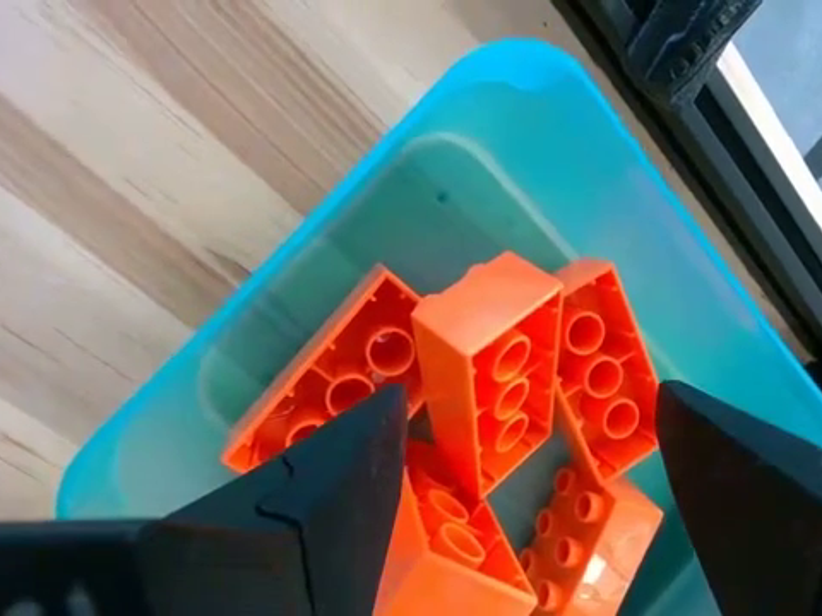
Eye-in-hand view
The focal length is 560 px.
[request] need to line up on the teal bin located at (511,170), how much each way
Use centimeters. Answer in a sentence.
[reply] For the TCP to aim directly at the teal bin, the required in-plane correction is 0.3 cm left and 3.5 cm up.
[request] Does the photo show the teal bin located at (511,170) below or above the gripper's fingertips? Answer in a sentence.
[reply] The teal bin located at (511,170) appears above the gripper's fingertips in the photo.
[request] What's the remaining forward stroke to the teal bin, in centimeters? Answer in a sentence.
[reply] For the fingertips to be even with the teal bin, the arm must advance 8.2 cm.
